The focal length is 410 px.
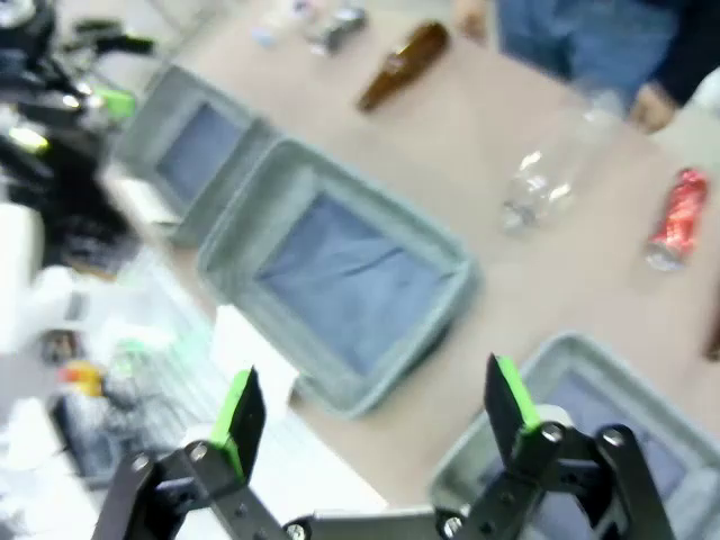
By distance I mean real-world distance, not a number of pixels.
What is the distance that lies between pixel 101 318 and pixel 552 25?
968 mm

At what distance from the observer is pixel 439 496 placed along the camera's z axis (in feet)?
1.189

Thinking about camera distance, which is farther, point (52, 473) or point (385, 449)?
point (52, 473)

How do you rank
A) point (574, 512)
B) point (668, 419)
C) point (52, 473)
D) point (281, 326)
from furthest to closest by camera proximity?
point (52, 473)
point (281, 326)
point (574, 512)
point (668, 419)

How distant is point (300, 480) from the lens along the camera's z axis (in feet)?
1.912

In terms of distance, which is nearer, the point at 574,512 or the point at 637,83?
the point at 574,512

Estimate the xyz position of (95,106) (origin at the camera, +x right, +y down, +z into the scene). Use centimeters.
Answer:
(-22.3, -14.6, 27.4)

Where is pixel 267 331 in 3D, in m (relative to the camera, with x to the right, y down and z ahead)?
(-0.118, 0.067, 0.514)

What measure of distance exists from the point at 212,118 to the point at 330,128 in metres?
0.251

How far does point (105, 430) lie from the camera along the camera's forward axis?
0.685 meters

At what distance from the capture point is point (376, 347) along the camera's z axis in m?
0.489

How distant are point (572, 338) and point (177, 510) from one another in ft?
1.113

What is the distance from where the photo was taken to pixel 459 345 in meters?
0.457

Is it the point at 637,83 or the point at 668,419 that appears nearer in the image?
the point at 668,419

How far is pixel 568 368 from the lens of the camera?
396 mm

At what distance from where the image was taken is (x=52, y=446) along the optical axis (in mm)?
693

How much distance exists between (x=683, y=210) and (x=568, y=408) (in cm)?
26.6

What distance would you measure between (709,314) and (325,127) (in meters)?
0.597

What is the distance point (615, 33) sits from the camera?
1.505ft

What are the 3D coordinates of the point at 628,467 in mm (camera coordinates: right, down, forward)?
(64, 45, 75)

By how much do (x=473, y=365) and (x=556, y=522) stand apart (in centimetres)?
21.1

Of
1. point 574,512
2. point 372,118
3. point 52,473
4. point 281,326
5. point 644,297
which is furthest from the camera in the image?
point 52,473

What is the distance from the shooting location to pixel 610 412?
37.1cm
